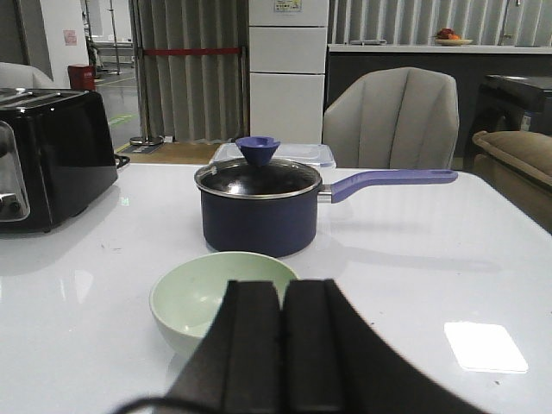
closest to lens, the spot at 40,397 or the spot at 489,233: The spot at 40,397.
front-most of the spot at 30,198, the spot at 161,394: The spot at 161,394.
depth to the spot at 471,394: 34.7 centimetres.
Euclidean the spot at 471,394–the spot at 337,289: 31.0 centimetres.
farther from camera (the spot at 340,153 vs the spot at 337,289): The spot at 340,153.
